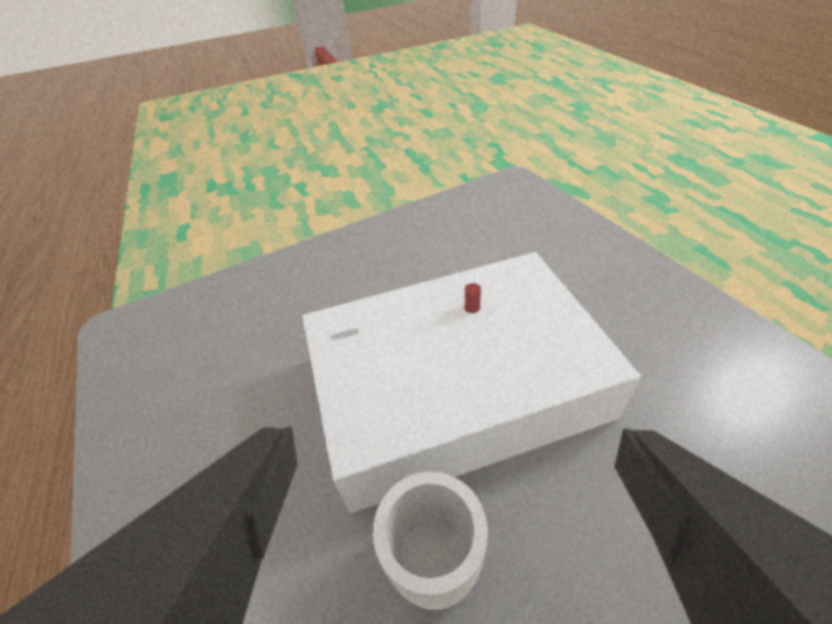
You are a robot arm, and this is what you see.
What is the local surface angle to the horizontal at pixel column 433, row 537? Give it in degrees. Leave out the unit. 0
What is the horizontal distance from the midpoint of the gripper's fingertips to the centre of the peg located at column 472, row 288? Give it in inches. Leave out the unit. 4.1
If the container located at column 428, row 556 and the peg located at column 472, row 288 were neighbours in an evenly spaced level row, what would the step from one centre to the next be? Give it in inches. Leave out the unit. 4.5
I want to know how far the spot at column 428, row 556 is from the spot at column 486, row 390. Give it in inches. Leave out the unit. 3.0
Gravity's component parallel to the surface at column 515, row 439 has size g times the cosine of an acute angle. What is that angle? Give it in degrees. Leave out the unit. 0
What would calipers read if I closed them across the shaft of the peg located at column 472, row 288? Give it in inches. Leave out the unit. 0.4
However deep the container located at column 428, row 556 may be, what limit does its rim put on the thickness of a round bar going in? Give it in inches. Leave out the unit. 1.3
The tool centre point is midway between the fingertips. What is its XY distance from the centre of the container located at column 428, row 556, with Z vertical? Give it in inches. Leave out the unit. 0.5
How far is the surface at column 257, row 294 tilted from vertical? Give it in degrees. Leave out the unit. 90
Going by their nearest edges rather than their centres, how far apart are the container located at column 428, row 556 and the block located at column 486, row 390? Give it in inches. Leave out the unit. 0.4
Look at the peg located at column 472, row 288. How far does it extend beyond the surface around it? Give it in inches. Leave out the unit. 0.6
